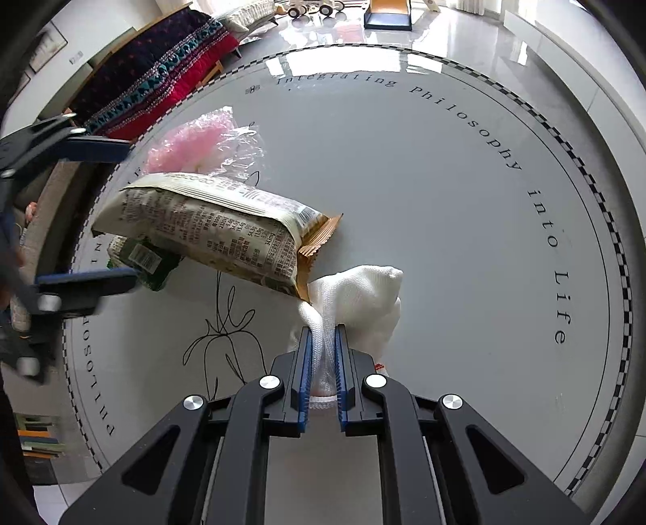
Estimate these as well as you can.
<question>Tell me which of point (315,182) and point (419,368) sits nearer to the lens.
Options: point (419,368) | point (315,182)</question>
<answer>point (419,368)</answer>
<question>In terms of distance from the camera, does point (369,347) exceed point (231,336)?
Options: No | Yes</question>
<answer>No</answer>
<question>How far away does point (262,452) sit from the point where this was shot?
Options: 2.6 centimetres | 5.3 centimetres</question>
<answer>5.3 centimetres</answer>
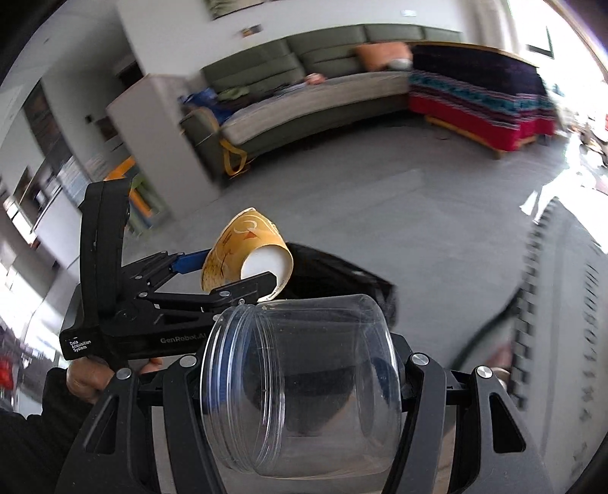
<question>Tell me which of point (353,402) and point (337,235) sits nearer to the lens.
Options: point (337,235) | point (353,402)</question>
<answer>point (353,402)</answer>
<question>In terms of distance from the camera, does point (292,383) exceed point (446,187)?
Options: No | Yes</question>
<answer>No</answer>
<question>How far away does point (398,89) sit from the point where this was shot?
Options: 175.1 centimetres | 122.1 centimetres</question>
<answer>122.1 centimetres</answer>
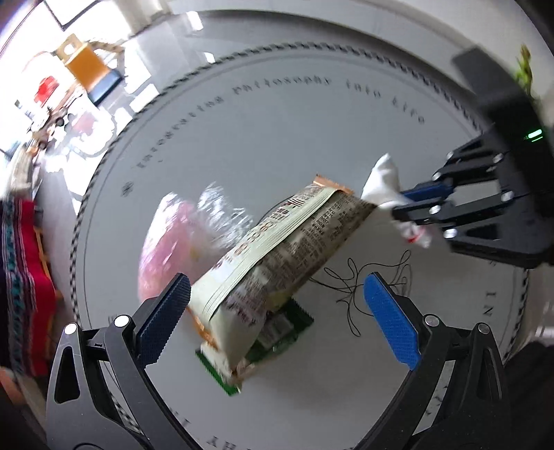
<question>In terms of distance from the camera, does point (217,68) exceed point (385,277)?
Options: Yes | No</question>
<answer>Yes</answer>
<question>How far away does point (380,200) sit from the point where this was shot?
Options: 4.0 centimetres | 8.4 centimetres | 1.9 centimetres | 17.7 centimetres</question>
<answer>17.7 centimetres</answer>
